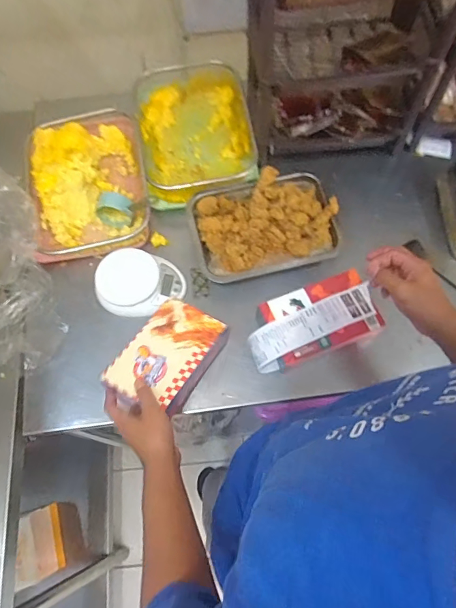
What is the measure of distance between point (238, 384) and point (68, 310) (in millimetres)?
326

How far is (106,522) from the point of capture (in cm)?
133.5

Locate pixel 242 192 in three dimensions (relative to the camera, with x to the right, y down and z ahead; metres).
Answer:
(0.028, -0.200, 0.783)

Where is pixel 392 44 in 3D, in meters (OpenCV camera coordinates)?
(0.267, -0.416, 0.704)

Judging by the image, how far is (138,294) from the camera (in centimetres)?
72.5

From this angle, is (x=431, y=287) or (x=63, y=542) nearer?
(x=431, y=287)

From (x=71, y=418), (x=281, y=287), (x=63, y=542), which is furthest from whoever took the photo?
(x=63, y=542)

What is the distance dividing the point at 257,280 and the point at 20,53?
876 millimetres

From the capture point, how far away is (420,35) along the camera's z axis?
693 mm

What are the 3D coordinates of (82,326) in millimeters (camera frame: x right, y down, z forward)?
(-253, 41, 737)

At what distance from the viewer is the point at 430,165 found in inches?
32.56

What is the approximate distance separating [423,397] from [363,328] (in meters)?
0.349

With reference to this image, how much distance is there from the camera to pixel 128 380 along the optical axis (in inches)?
23.81

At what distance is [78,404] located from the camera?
2.235ft

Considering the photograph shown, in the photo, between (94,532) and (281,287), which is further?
(94,532)

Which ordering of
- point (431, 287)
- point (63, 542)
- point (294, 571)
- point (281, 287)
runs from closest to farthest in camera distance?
point (294, 571)
point (431, 287)
point (281, 287)
point (63, 542)

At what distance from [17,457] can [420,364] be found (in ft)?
2.301

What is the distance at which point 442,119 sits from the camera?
79.7cm

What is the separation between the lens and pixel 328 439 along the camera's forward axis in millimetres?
301

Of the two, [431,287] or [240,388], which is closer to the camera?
[431,287]

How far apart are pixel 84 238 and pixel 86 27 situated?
623 millimetres

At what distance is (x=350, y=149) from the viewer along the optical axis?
0.833 m

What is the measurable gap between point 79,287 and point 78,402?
20.5cm
